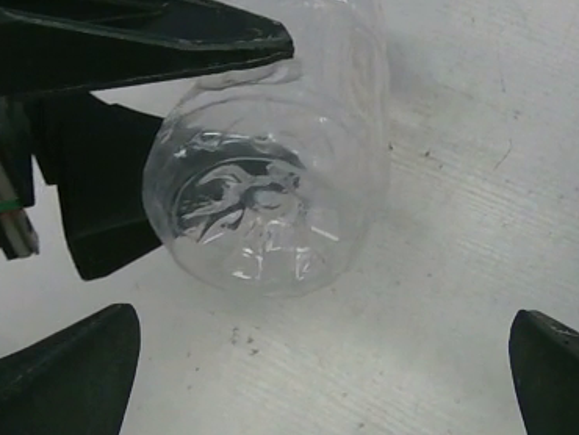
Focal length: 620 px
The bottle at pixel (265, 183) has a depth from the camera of 6.4 inches.
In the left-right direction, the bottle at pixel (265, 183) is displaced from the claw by 0.6 inches left.
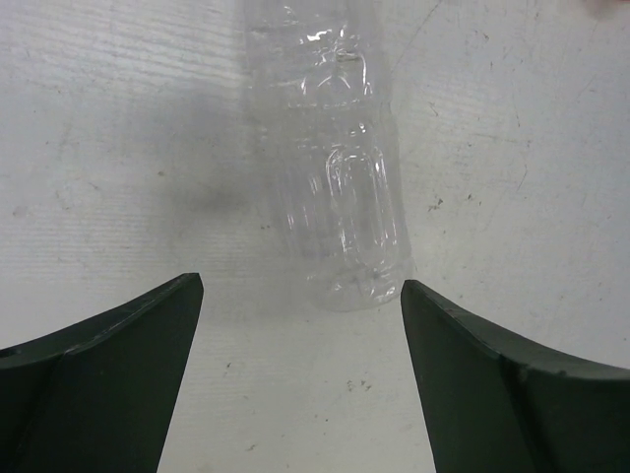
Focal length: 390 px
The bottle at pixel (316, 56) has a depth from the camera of 8.4 inches.
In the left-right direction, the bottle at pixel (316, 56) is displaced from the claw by 0.2 inches right.
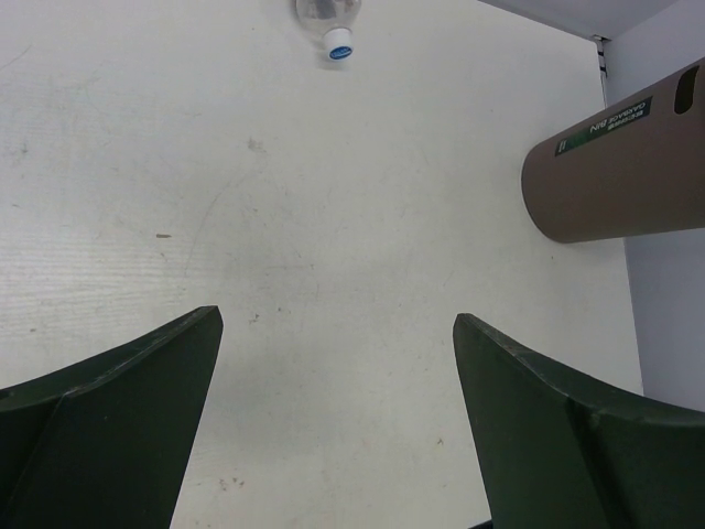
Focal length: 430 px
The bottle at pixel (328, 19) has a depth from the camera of 18.1 inches.
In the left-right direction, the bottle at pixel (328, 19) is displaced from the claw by 1.0 inches left.
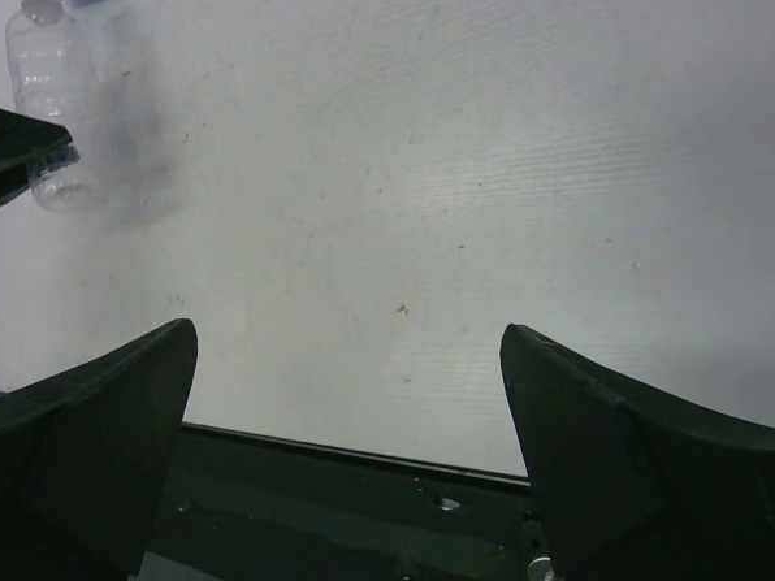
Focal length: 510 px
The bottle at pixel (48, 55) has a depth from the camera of 17.4 inches.
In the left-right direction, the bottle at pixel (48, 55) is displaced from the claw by 10.5 inches left.
